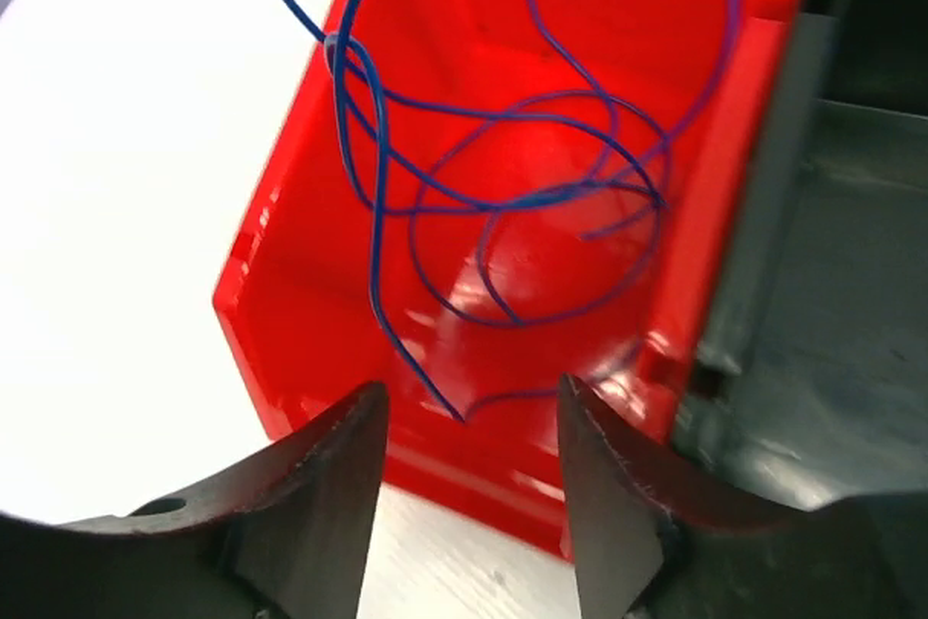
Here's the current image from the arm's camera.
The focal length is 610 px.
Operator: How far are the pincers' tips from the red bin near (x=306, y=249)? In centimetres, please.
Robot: approx. 6.4 cm
